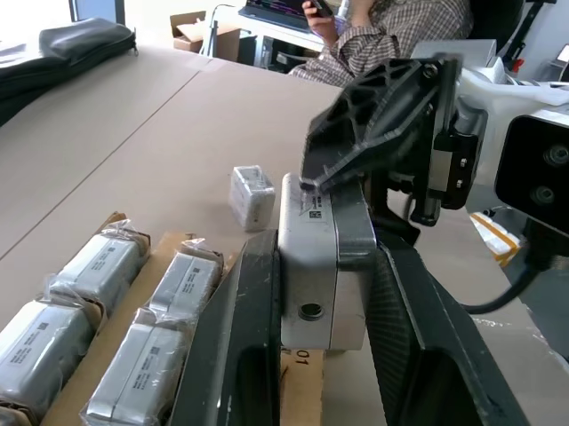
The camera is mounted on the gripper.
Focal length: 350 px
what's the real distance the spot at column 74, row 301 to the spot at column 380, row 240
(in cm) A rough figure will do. about 14 centimeters
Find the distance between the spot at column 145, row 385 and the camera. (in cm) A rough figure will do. about 13 centimeters
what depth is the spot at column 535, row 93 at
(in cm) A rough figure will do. about 14 centimeters
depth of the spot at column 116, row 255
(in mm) about 179 millimeters
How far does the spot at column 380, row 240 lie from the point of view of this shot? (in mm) about 85 millimeters
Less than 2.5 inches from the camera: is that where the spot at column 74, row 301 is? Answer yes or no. no
